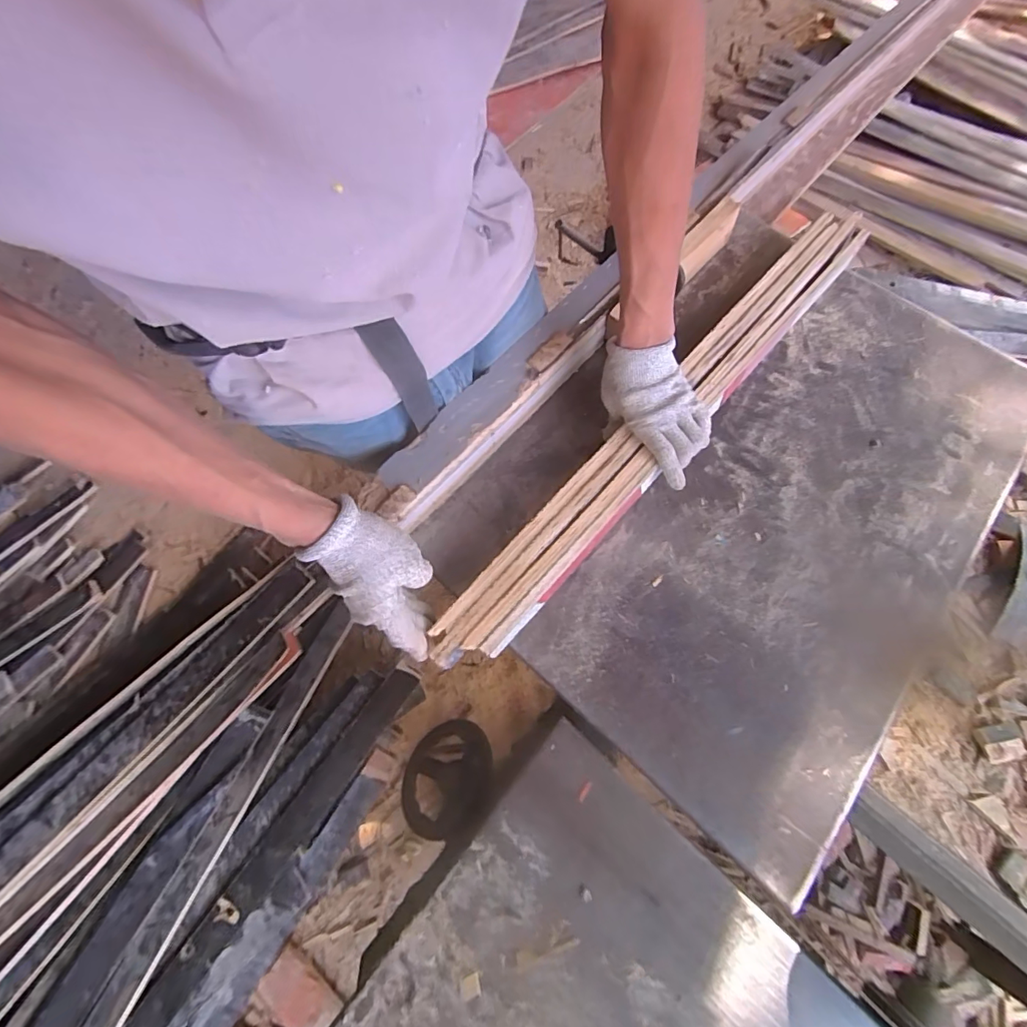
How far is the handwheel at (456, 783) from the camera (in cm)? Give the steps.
Endpoints: (446, 720), (446, 840)
Real size ≈ 14.3 cm
Size in pixels = 840 - 720 = 120 px
Focal length ≈ 490 px
Distance from the camera = focal length * real size / size in pixels = 490 * 14.3 / 120 = 58.4 cm
